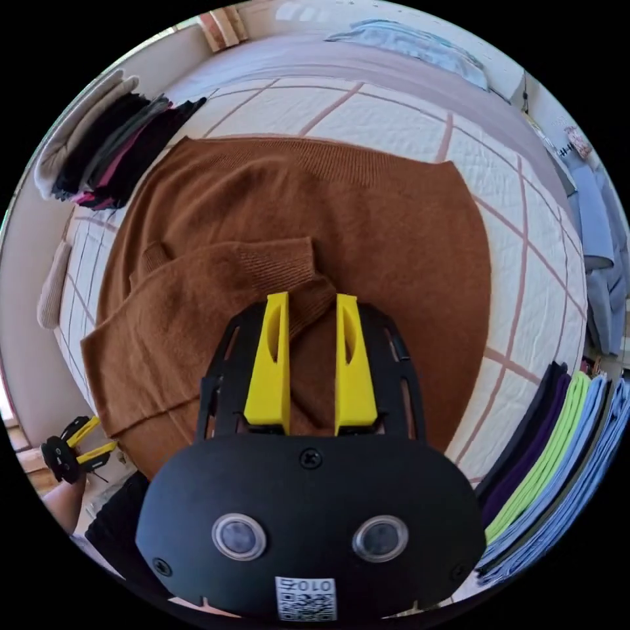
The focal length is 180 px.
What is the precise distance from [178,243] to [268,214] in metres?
0.105

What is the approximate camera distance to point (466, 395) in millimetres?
137

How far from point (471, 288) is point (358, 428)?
16.9 cm

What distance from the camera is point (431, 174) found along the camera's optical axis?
13.8cm

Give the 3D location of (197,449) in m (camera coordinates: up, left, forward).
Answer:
(-0.041, 0.038, 0.043)

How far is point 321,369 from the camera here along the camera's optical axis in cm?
14.7

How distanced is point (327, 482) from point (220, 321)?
15.0cm

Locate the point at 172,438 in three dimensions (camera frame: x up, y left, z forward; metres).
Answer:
(-0.142, 0.172, 0.153)

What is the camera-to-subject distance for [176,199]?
6.23 inches

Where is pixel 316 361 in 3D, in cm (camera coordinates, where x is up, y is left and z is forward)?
(-3.3, -0.1, 14.7)

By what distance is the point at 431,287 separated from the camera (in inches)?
5.52

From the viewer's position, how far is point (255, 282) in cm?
15.3

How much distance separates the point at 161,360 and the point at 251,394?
173 mm

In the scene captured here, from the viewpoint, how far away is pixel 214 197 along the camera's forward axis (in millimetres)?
150

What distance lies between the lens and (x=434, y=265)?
0.140 metres

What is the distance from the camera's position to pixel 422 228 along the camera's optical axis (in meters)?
0.140

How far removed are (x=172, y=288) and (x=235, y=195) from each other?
11.4 centimetres

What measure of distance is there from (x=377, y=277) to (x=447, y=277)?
70mm
